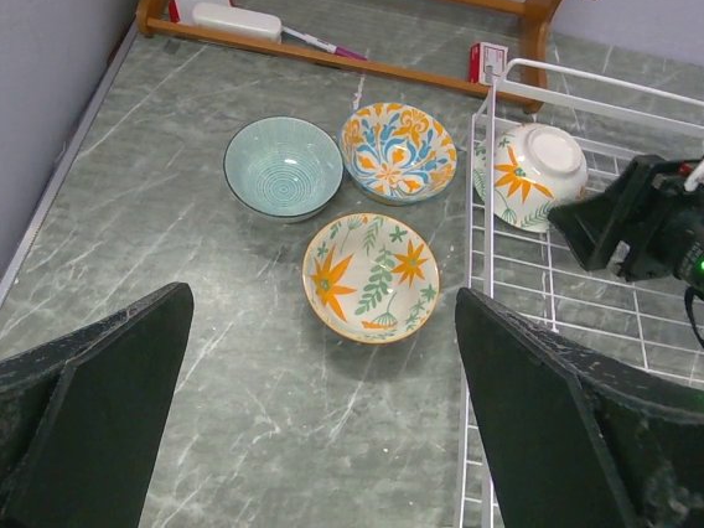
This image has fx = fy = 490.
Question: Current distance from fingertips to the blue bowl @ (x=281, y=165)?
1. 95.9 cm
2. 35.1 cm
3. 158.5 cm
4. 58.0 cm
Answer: 2

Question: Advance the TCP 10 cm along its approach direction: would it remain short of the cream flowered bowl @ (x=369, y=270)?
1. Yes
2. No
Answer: 1

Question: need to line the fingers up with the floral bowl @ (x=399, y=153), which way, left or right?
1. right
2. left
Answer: 1

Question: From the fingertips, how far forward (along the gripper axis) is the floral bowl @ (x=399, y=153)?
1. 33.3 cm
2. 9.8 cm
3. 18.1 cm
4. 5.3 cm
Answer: 1

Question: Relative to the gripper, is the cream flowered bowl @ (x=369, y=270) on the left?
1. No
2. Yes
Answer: 1

